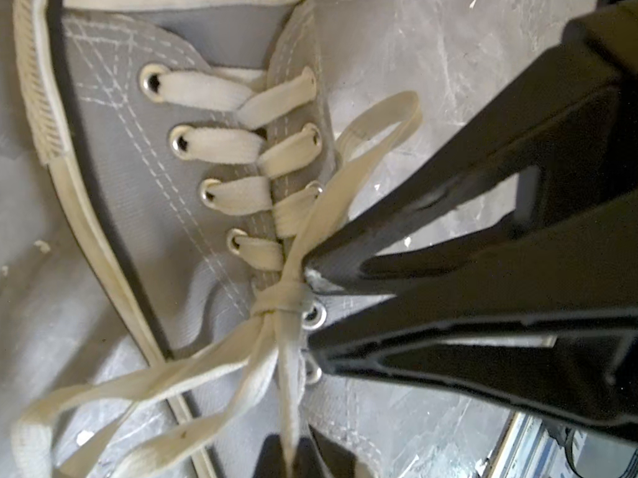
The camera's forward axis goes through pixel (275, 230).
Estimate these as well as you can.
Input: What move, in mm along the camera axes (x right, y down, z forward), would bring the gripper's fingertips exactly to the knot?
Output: 1, -31, 20
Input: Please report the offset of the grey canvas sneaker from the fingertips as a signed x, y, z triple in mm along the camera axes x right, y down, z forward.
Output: -29, -91, 11
